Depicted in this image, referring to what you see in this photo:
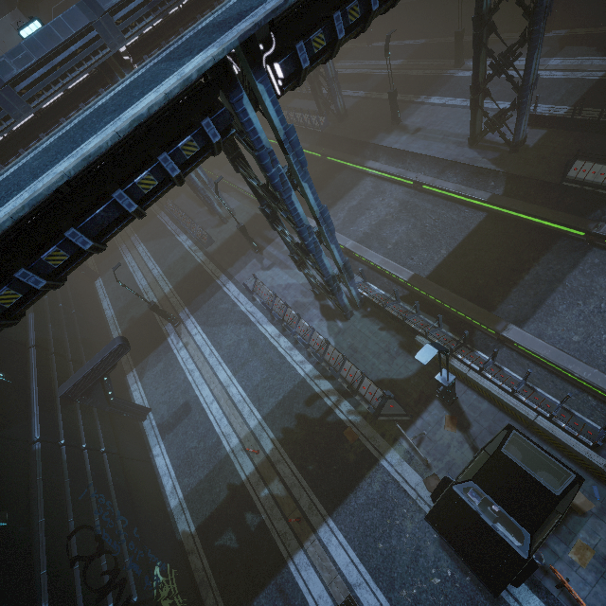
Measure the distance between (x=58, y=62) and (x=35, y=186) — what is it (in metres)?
15.0

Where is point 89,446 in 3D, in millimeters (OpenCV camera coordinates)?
(-9194, 6177, 13047)

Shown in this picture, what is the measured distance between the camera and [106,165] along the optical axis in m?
6.43

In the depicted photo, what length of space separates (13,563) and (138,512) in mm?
4937

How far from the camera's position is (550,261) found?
14625mm

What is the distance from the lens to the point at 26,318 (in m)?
16.6

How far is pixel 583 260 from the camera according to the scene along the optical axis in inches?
554

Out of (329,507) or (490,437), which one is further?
(329,507)

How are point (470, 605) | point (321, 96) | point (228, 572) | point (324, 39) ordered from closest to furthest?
point (324, 39)
point (470, 605)
point (228, 572)
point (321, 96)

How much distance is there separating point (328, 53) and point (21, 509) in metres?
16.3

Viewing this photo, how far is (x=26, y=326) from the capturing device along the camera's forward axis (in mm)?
16453

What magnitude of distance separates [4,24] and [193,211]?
83.4 feet

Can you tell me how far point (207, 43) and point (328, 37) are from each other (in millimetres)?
3168

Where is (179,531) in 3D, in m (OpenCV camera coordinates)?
(-5.47, 10.12, 13.41)

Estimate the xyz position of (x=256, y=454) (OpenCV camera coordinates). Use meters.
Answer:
(-2.15, 6.94, 13.93)

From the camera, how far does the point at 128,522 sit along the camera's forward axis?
11.7 m

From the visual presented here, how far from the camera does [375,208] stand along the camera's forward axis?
69.6ft

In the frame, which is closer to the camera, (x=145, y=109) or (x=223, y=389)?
(x=145, y=109)

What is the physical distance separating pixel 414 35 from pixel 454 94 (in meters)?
13.3

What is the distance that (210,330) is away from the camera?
1939cm

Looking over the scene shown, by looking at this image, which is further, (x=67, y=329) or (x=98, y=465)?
(x=67, y=329)

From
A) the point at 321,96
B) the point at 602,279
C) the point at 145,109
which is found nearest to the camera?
the point at 145,109

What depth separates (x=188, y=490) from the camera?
1427 centimetres
